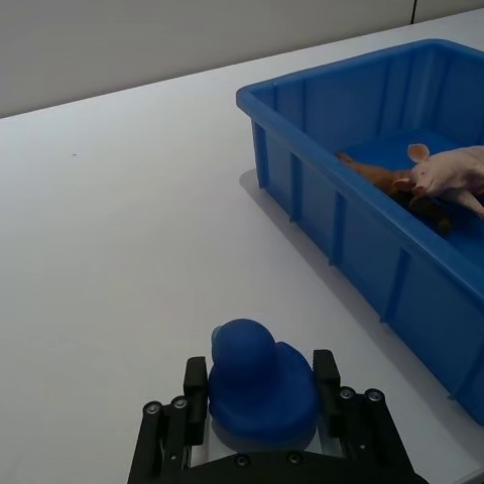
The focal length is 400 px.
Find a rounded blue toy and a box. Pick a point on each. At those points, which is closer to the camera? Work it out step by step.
Rounded blue toy: pixel (262, 388), depth ≈ 14.1 cm
Box: pixel (337, 81), depth ≈ 26.8 cm
Depths: 14.1 < 26.8
Closer: rounded blue toy
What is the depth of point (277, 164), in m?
0.25
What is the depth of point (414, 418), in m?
0.17
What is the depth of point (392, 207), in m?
0.16
